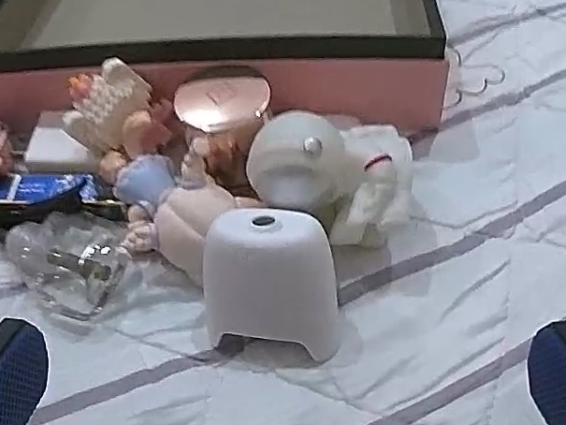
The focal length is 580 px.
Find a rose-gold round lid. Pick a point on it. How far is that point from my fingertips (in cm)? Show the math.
Where the fingertips would meet: pixel (289, 323), depth ≈ 12.9 cm
Rose-gold round lid: pixel (224, 98), depth ≈ 26.1 cm
Forward = object depth − fingertip depth = 26.1 − 12.9 = 13.2 cm
Right of the fingertips ≈ -2.8 cm
Down from the fingertips ≈ -6.6 cm
Distance = √(forward² + right² + down²) = √(13.2² + (-2.8)² + (-6.6)²) = 15.0 cm
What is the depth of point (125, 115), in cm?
26.4
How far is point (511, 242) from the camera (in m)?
0.252
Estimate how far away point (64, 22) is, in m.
0.392
